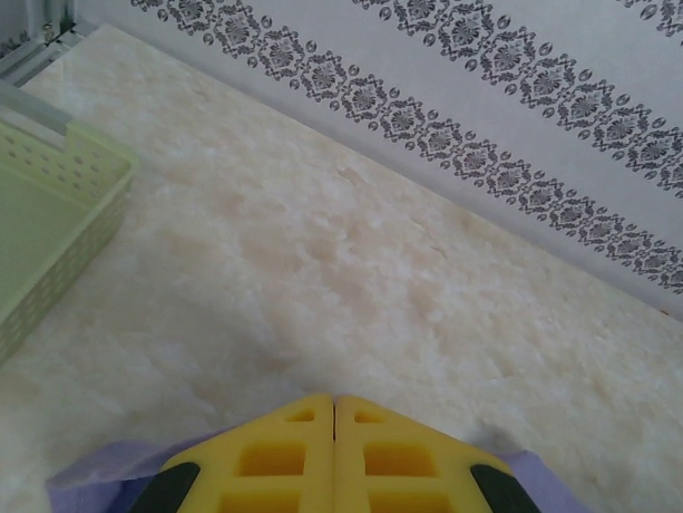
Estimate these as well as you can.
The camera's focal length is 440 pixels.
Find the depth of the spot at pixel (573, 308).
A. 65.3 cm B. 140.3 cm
A
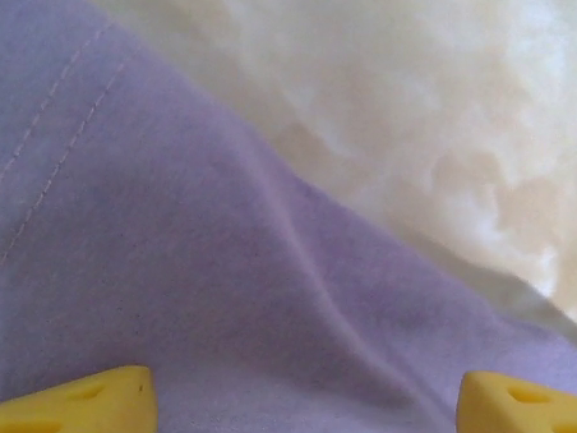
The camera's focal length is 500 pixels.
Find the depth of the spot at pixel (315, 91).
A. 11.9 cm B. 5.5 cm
A
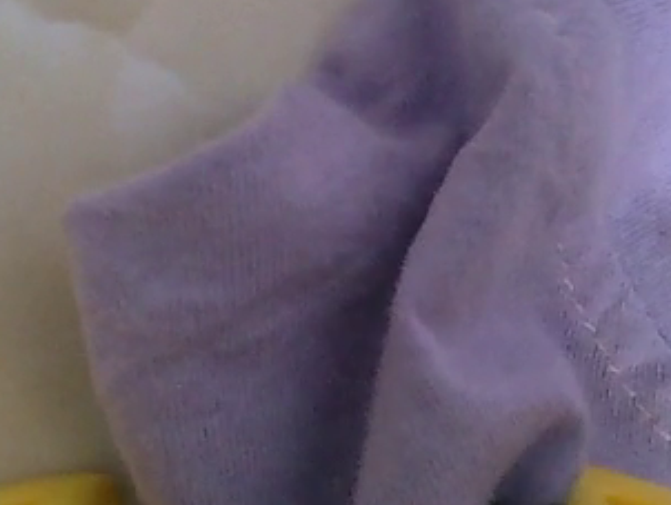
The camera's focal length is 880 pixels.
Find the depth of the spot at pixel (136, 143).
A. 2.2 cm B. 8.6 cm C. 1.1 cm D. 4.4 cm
B
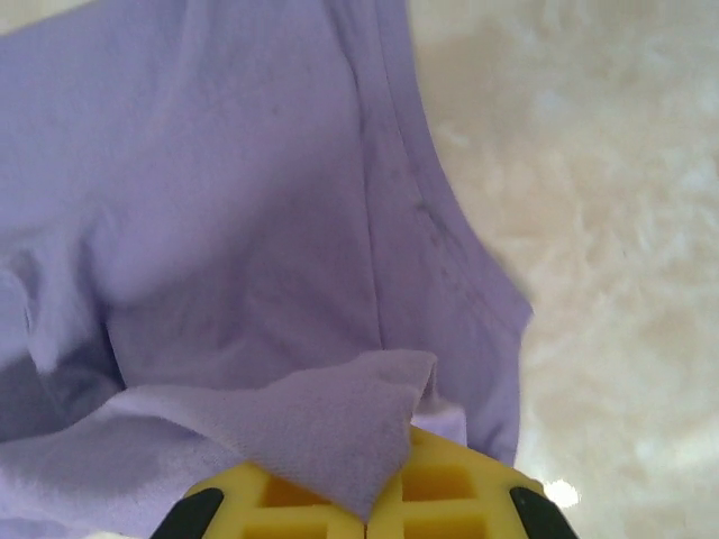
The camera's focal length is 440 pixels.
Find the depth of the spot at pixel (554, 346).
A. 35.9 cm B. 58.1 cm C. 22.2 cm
C
